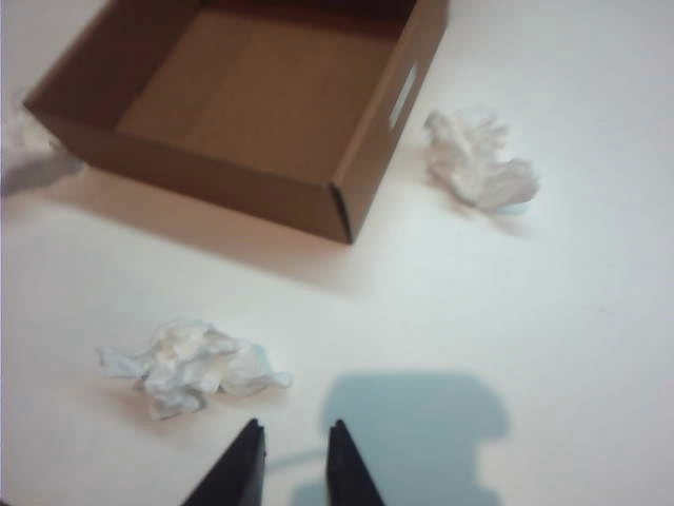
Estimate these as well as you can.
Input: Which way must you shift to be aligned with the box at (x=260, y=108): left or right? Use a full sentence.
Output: The lateral correction needed for the box at (x=260, y=108) is to the left.
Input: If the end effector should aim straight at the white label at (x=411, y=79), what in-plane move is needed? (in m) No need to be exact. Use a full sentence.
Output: Lining up the fingers on the white label at (x=411, y=79) means moving them 0.05 metres right and 0.02 metres up.
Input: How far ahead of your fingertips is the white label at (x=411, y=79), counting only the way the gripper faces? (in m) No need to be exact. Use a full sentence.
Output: The white label at (x=411, y=79) lies ahead of the gripper tips, along the gripper axis, by 0.24 metres.
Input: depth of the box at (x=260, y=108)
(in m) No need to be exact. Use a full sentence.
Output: Looking through the camera, the box at (x=260, y=108) is about 0.34 metres away.
